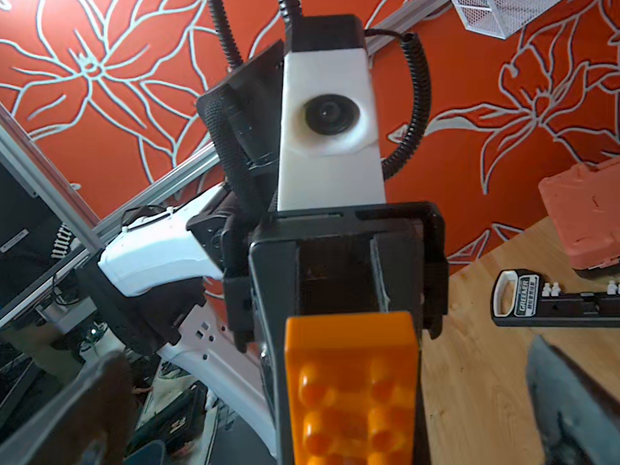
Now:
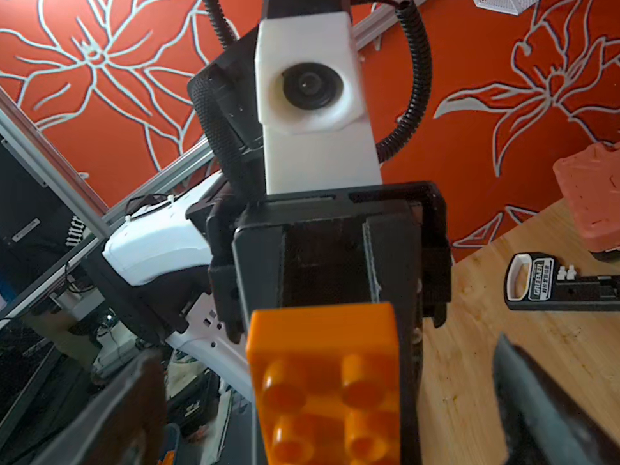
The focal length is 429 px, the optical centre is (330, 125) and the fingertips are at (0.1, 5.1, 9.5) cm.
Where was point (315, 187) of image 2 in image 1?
[324, 205]
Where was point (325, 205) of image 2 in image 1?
[334, 222]
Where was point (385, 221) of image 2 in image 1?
[391, 238]
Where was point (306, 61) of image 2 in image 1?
[328, 93]
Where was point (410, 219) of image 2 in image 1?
[413, 236]
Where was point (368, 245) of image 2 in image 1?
[376, 260]
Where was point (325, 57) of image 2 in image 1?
[345, 89]
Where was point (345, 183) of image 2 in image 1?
[352, 202]
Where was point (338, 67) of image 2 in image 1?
[356, 98]
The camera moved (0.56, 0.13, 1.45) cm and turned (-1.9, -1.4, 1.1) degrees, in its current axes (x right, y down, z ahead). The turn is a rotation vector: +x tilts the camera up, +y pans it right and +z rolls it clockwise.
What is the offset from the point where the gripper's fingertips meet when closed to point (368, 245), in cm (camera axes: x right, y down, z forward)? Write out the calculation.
Match in image 1: (376, 260)
Lens distortion: small, but non-square pixels can throw off triangulation
Estimated depth ≈ 16.8 cm
Right of the camera ≈ 1.5 cm
Down from the camera ≈ 4.4 cm
From the fingertips = (right, down, depth) - fingertips = (1.5, 4.4, 16.8) - (0.1, 5.1, 9.5) = (1.4, -0.7, 7.3) cm
Is that point where the fingertips would close? no
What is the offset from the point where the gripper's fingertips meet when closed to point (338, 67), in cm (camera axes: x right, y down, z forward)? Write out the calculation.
Match in image 1: (356, 98)
Lens distortion: small, but non-square pixels can throw off triangulation
Estimated depth ≈ 16.2 cm
Right of the camera ≈ 0.3 cm
Down from the camera ≈ -2.0 cm
From the fingertips = (right, down, depth) - fingertips = (0.3, -2.0, 16.2) - (0.1, 5.1, 9.5) = (0.2, -7.1, 6.7) cm
Is that point where the fingertips would close? no
